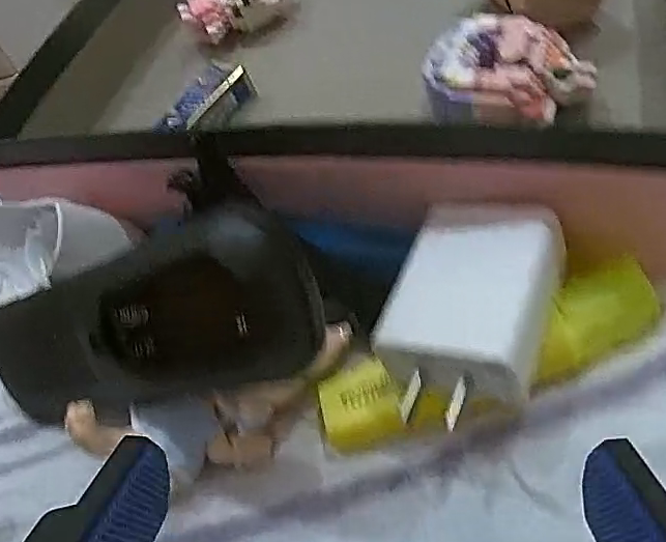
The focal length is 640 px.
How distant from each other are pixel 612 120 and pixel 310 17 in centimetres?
16.8

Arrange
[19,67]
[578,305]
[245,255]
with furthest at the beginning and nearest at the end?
[19,67] > [578,305] > [245,255]

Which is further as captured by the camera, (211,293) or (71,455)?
(71,455)

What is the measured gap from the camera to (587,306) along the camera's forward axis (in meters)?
0.168

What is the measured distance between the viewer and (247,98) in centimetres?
28.3

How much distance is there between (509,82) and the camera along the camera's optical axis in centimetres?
20.9

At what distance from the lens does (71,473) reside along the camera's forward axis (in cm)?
20.2

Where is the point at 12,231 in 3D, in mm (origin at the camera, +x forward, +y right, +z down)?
(227, -125, -16)

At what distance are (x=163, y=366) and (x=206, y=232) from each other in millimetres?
41

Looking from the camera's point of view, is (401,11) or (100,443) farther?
(401,11)

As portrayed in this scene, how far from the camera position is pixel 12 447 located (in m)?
0.215

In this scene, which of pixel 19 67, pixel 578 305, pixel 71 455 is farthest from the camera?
pixel 19 67

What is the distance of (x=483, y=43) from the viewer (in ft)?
0.738

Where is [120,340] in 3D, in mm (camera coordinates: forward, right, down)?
(168, -58, 19)

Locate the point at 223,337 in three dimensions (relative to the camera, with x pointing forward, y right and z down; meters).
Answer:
(0.150, -0.026, 0.016)

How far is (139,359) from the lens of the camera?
6.54 inches

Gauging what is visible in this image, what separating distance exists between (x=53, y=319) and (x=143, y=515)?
0.099 meters

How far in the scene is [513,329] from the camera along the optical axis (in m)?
0.147

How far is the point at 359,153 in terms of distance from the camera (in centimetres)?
17.8

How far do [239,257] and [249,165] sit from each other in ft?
0.207

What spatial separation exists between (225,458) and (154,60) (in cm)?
24.1

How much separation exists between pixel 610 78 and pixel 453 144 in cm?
11.0
